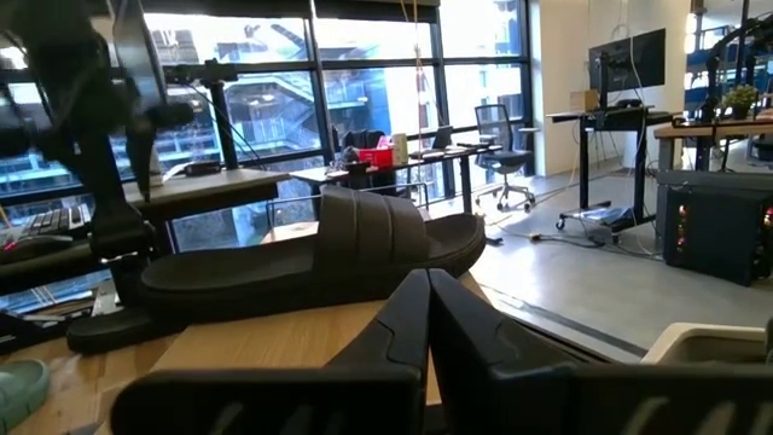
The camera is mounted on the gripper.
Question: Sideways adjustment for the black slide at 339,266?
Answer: left: 4.6 cm

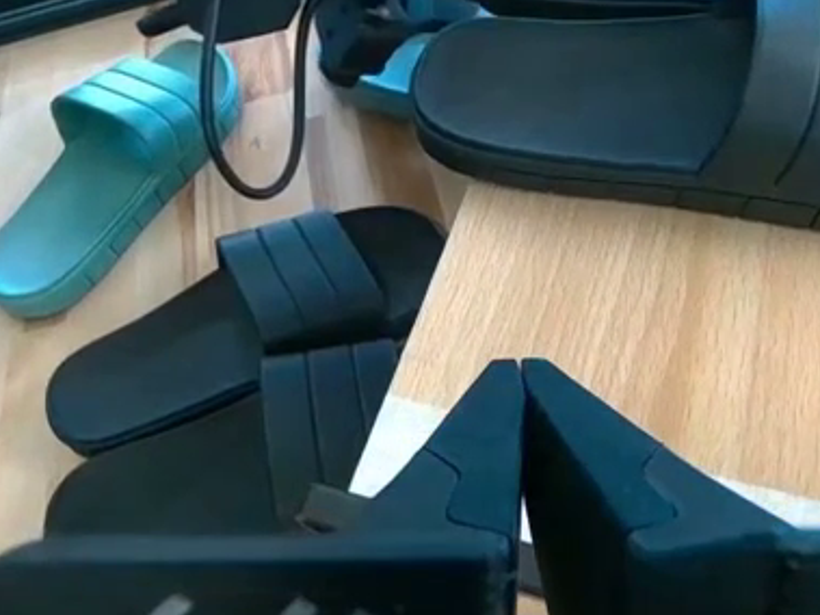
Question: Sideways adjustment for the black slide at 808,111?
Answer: right: 10.3 cm

